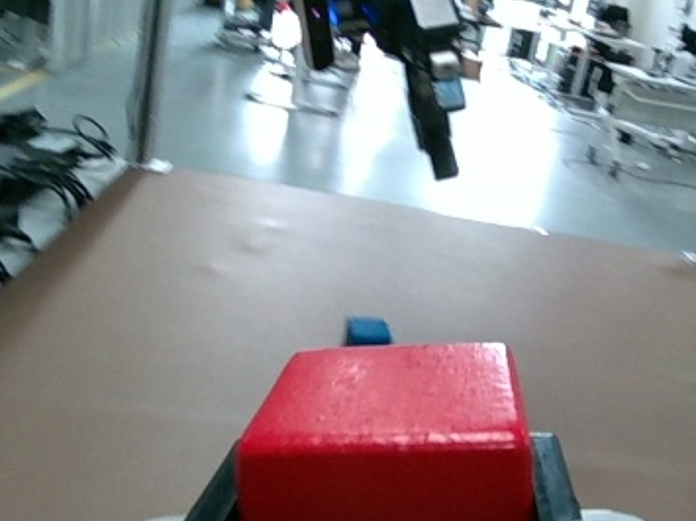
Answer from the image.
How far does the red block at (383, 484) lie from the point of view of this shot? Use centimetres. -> around 12.9cm
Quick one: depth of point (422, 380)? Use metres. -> around 0.151m
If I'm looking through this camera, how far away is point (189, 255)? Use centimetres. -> around 116.7cm
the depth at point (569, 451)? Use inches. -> around 33.5in
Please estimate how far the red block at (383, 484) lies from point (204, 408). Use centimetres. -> around 72.6cm
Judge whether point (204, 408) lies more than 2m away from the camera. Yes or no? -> no
